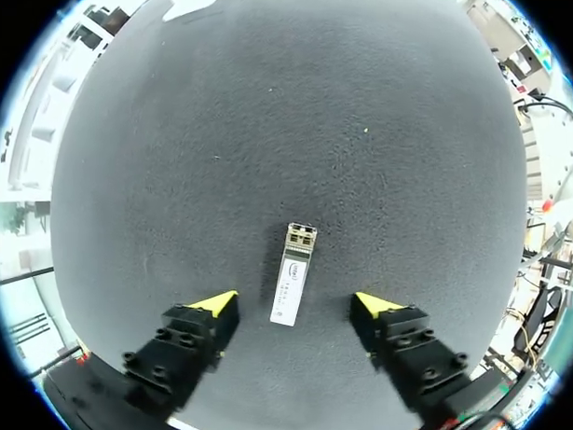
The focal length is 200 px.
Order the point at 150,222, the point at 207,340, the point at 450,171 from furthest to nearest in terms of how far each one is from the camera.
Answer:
the point at 150,222 > the point at 450,171 > the point at 207,340

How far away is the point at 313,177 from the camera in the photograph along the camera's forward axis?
3.88 inches

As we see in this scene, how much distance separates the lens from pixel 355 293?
0.309 ft

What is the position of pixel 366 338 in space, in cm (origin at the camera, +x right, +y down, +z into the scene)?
(3.8, 5.8, 7.4)

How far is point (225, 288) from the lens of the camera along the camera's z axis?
10.3 centimetres

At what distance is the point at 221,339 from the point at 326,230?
0.242ft

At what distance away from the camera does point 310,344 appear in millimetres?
97

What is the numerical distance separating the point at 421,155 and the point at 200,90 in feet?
0.491

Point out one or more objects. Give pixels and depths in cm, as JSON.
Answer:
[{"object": "optical module", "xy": [293, 276], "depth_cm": 9.3}]

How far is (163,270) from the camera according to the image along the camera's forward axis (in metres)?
0.108

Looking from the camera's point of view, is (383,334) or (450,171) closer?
(383,334)

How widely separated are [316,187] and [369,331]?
0.076m

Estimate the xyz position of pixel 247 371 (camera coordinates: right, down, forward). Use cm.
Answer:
(-2.8, 10.7, 10.1)

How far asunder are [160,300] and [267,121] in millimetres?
138

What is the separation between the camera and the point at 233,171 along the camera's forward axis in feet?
0.339

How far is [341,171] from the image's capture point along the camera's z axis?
0.318 ft

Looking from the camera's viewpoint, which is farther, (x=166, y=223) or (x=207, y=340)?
(x=166, y=223)

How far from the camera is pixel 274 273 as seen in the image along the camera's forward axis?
0.100 metres
